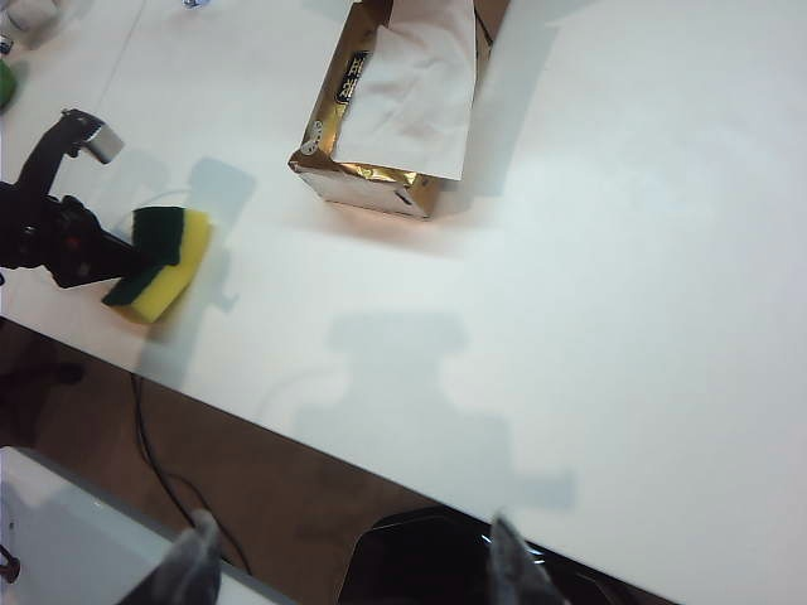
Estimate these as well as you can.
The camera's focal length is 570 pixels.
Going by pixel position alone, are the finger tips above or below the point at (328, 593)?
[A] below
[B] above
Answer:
B
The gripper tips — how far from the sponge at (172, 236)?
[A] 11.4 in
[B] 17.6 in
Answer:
B
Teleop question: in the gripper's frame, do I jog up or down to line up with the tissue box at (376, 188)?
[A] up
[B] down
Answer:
B
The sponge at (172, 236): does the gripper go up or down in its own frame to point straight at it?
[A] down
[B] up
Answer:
A
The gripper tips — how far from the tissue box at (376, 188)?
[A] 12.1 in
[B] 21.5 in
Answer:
A
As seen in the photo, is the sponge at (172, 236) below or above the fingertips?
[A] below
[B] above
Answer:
B
